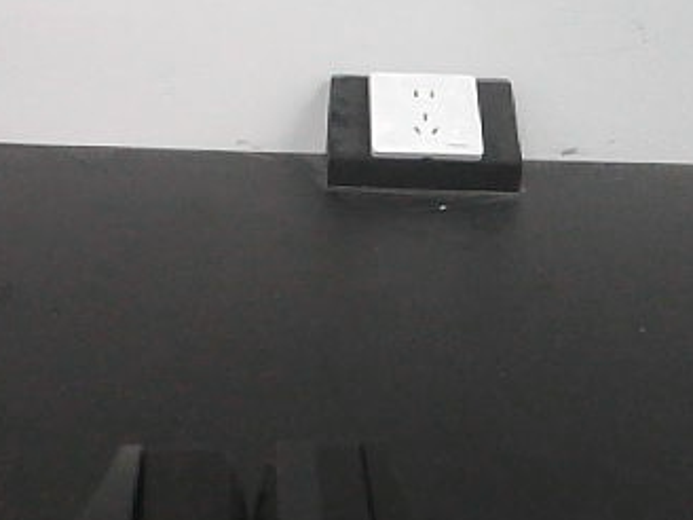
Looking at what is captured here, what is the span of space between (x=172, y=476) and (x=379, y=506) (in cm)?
2.2

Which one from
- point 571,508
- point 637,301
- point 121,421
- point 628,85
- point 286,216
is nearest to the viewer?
point 571,508

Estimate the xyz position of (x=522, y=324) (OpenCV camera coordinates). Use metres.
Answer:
(0.098, 0.036, 0.594)

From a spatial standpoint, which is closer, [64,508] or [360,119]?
[64,508]

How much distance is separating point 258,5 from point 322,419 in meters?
0.452

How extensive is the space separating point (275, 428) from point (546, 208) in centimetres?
37.1

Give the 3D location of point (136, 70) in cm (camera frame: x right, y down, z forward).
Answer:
(-17.4, -15.7, 85.1)

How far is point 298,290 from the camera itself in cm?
61.9

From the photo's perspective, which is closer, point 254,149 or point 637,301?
point 637,301

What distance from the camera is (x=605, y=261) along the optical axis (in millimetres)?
692

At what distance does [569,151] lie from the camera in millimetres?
896

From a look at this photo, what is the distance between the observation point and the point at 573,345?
0.575m

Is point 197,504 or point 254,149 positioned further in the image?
point 254,149

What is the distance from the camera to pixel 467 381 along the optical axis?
529mm

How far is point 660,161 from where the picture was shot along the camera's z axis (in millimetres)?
904

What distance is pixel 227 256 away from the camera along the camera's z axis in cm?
66.1

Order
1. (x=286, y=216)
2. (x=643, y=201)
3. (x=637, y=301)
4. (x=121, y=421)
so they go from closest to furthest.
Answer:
(x=121, y=421), (x=637, y=301), (x=286, y=216), (x=643, y=201)

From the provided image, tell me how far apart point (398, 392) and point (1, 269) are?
10.44 inches

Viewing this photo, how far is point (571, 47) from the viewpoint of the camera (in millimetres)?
862

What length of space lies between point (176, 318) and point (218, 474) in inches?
18.57

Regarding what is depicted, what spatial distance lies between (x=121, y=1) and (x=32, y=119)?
128 millimetres

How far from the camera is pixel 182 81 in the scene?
856 millimetres

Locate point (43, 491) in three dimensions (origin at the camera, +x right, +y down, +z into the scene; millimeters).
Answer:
(-124, 95, 417)
